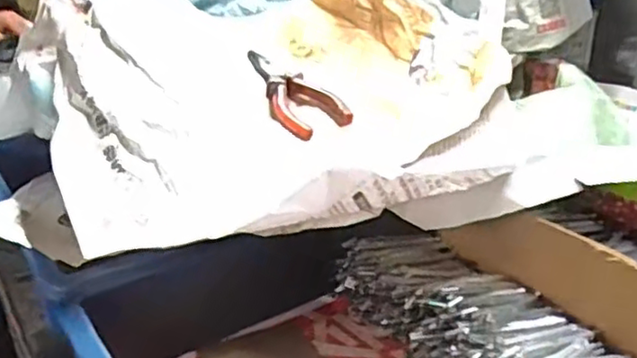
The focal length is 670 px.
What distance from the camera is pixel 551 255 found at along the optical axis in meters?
0.462

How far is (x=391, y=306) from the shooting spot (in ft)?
1.504

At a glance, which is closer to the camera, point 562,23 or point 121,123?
point 121,123

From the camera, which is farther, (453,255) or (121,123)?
(453,255)

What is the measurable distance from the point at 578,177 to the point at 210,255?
264mm

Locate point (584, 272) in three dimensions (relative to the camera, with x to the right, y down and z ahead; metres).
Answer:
(0.176, 0.062, 0.442)

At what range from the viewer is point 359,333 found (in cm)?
47.1

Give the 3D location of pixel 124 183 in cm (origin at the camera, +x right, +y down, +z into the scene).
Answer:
(-13.3, 0.3, 45.6)

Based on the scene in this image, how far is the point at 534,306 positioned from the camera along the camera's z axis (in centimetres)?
46.3

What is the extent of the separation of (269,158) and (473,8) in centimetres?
23.1

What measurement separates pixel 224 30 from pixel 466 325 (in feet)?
1.245

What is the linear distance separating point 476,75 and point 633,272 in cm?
20.1

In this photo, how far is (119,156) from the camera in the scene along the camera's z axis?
480mm

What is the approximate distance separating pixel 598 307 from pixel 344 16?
0.349m

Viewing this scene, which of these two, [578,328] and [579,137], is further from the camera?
[579,137]

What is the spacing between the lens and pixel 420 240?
1.770 ft

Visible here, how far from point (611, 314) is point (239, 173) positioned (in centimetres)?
26.9

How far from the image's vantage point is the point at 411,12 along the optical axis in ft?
1.972

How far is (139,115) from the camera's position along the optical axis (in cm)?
50.1

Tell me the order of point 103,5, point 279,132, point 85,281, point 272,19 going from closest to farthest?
point 85,281
point 279,132
point 103,5
point 272,19

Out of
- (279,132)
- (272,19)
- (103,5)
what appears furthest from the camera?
(272,19)

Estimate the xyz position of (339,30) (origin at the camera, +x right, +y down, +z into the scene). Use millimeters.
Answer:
(20, -141, 633)

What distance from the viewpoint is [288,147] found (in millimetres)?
520
